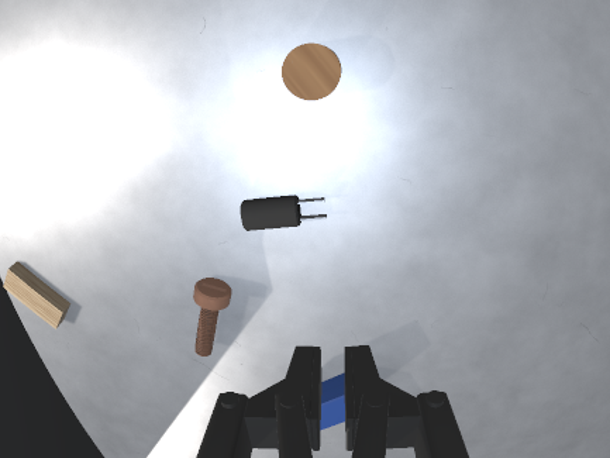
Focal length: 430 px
Q: The cylinder near (312, 71) is how far from the camera?
[a] 25 cm
[b] 17 cm
[c] 38 cm
[d] 11 cm
A: a
Q: Tell me how far into the scene the surface at (92, 224) sits, measured from the camera.
[a] 56 cm
[b] 93 cm
[c] 154 cm
[d] 34 cm
A: d
Q: Hey, which is nearer the camera, the charger near (276, 212) or the block near (35, 295)?
[a] the block
[b] the charger
A: b
Q: Distance, the cylinder near (312, 71) to the block near (35, 295)?
[a] 51 cm
[b] 32 cm
[c] 20 cm
A: b
Q: How much distance lies between the charger near (276, 212) and the bolt near (210, 302), point to point?
[a] 13 cm
[b] 4 cm
[c] 9 cm
[d] 6 cm
A: c
Q: What is the distance between the camera and the bolt near (210, 302)?
[a] 32 cm
[b] 47 cm
A: a
Q: camera to the surface at (323, 400) distance pls
[a] 18 cm
[b] 36 cm
A: b
Q: Can you estimate how far the surface at (147, 206) is from the surface at (92, 224)?
[a] 11 cm
[b] 6 cm
[c] 20 cm
A: b
